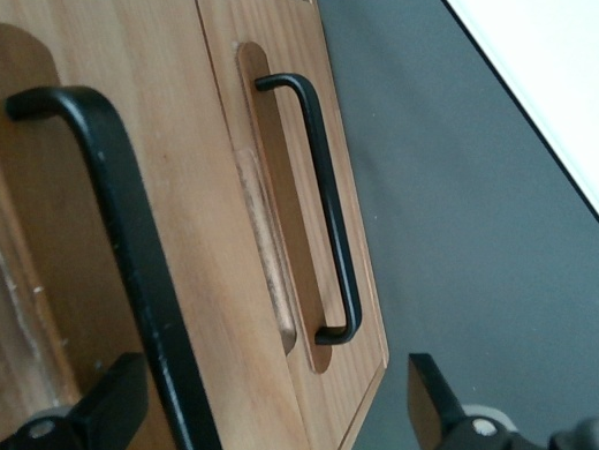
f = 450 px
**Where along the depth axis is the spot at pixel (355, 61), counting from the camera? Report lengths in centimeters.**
Close to 35.8 centimeters.

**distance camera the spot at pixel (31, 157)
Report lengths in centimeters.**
Maybe 13.1 centimeters.

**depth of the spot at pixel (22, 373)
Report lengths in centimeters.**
Looks like 13.1 centimeters.

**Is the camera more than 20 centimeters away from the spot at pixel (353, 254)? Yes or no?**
Yes.

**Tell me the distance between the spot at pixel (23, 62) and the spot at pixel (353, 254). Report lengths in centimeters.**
They're about 28.2 centimeters apart.

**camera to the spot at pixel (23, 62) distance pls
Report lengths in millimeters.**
133 millimeters.

